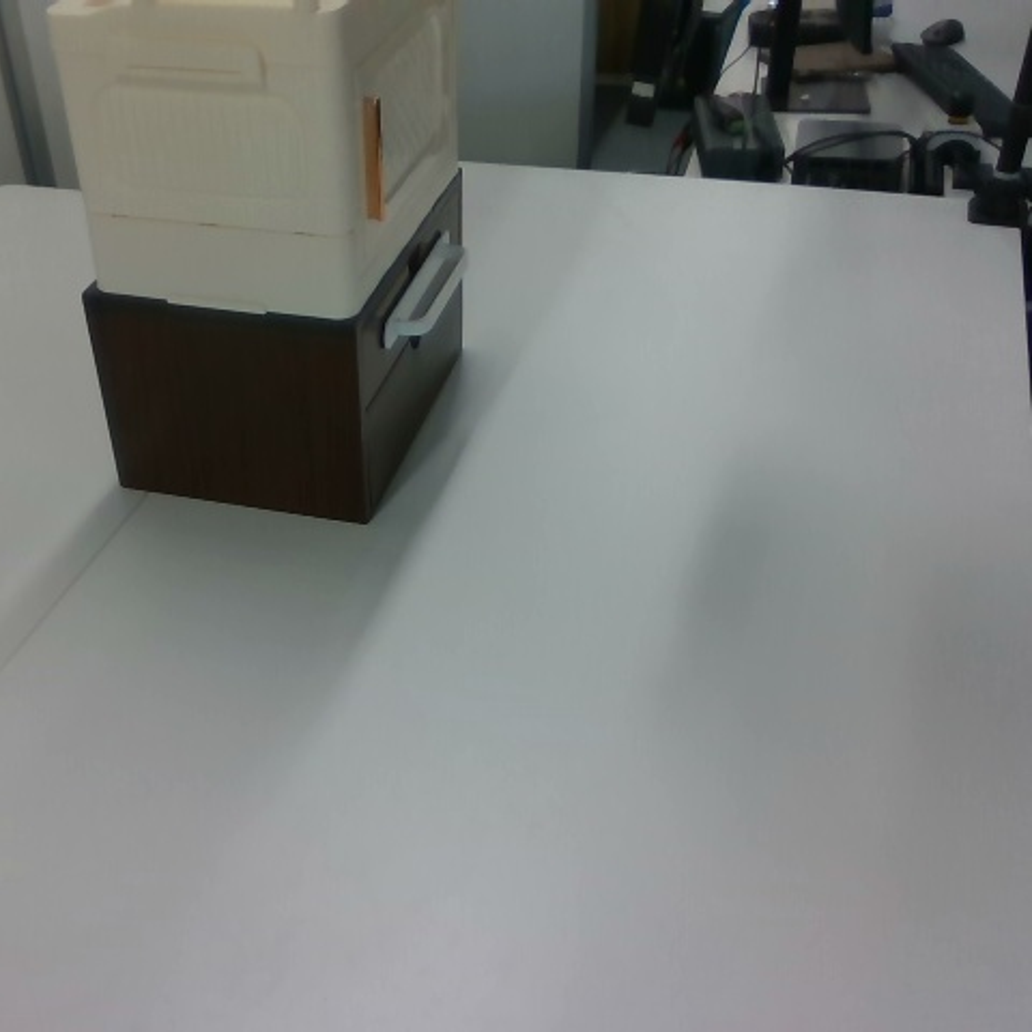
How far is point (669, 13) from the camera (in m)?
0.963
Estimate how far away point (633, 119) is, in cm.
103.2
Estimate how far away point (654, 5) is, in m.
0.965
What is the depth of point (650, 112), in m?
1.029
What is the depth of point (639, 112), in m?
1.027
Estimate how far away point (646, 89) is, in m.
1.013
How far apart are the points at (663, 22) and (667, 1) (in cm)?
1.5
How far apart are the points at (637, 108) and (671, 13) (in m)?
0.080
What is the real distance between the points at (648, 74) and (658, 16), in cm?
4.2
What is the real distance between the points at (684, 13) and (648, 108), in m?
0.073
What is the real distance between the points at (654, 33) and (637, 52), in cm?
1.8
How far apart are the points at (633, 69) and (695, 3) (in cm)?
7.3
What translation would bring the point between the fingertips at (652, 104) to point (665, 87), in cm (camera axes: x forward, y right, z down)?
3.1, 1.8, -2.4
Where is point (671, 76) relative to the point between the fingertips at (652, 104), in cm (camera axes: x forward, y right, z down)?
2.4, 2.2, -3.1
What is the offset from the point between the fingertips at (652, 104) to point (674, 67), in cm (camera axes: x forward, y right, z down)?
1.9, 2.2, -3.6
